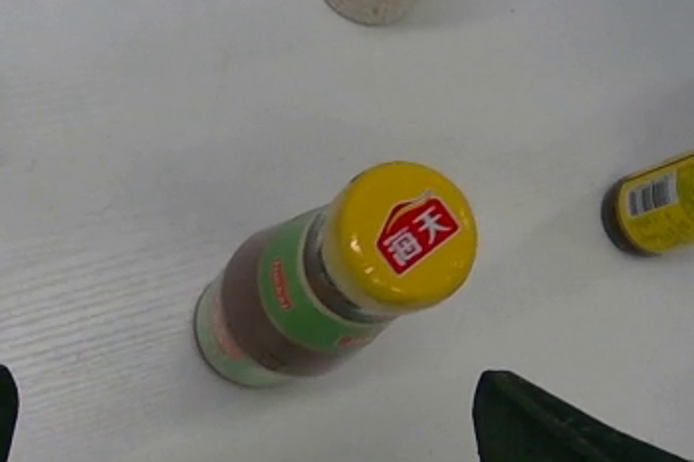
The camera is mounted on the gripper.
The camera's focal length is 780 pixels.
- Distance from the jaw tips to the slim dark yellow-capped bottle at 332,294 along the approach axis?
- ~3 cm
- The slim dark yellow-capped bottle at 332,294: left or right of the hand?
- right
